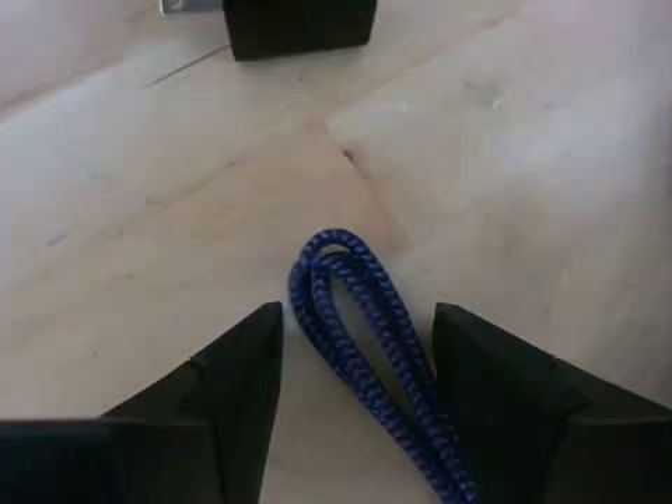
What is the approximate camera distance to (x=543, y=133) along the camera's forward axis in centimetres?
12.0

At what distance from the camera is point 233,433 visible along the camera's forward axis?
0.221ft

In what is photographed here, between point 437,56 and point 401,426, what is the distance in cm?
9.5

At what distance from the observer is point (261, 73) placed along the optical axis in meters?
0.119

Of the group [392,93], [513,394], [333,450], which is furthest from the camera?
[392,93]

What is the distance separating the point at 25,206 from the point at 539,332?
125 millimetres

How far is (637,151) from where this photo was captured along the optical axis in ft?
0.393

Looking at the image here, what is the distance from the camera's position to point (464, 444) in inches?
3.52

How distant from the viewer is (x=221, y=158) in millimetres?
113

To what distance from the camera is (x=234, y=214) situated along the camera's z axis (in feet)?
0.358

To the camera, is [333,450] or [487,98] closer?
[333,450]

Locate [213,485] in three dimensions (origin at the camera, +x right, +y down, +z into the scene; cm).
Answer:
(-1.6, 3.1, 5.9)

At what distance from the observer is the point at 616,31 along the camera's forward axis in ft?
0.423

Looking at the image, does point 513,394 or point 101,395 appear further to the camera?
point 101,395

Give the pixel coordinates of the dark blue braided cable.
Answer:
(359,315)

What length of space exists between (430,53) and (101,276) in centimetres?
10.2

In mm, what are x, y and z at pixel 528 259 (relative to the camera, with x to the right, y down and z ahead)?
(46, 2, 110)

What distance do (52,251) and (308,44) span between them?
0.083 metres
